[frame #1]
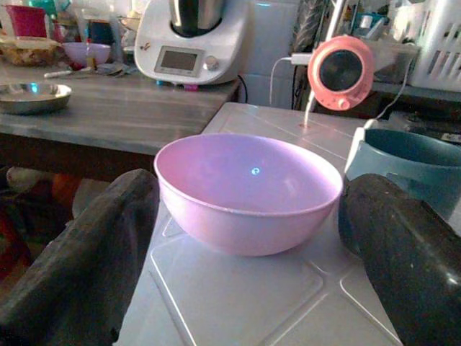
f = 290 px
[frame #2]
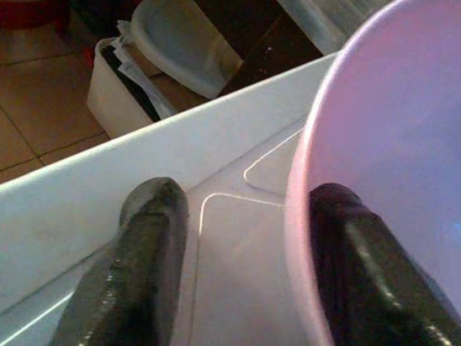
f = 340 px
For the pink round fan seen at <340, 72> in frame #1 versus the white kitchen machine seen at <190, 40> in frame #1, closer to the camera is the pink round fan.
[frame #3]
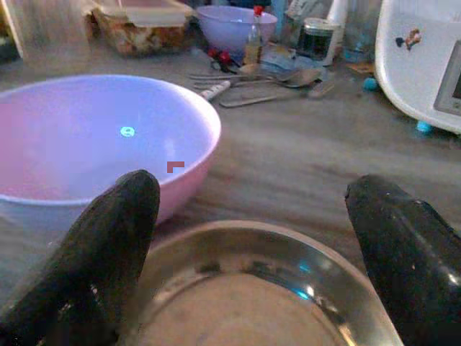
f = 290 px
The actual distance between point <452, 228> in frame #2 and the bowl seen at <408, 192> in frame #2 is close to 0.024 m.
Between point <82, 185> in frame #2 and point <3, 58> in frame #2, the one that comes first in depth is point <82, 185> in frame #2.
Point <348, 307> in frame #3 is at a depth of 0.146 m.
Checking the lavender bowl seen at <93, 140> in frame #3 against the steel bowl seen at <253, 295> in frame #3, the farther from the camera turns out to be the lavender bowl.
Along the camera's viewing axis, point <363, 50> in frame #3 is 0.550 m out.
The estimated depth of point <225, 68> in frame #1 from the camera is 0.749 m.
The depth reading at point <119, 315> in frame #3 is 0.071 m.
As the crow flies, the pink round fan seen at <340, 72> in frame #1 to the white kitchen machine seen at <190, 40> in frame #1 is 0.402 m.
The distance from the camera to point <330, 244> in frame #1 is 0.238 m.
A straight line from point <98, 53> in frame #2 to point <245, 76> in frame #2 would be 0.574 m long.
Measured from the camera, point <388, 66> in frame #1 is 0.681 m away.
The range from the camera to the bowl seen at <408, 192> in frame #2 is 0.133 m.
